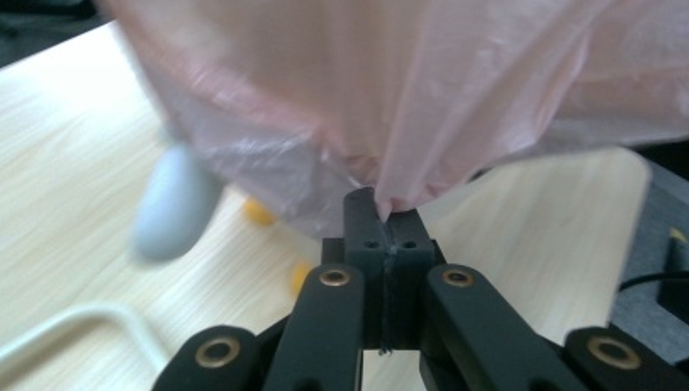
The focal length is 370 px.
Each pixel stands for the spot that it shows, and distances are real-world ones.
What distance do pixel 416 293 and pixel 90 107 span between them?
0.390 m

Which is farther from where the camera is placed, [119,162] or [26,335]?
[119,162]

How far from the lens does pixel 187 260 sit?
29.8 centimetres

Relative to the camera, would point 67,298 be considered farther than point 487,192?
No

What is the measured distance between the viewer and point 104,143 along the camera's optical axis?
0.335 metres

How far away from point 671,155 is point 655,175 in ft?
0.490

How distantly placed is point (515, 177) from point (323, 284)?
1.320 ft

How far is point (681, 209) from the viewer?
1.409 m

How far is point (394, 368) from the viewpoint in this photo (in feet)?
0.956

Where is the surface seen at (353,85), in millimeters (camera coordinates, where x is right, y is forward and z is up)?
(3, 109, 32)

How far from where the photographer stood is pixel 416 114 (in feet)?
0.298

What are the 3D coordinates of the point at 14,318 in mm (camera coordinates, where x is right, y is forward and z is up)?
(-232, 255, -87)

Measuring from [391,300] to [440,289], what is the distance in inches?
0.65

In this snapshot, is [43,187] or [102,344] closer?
[102,344]

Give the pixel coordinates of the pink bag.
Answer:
[387, 94]

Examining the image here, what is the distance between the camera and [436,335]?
2.84 inches

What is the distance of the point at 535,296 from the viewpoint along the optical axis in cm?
34.9

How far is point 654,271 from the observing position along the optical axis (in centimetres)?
124.5
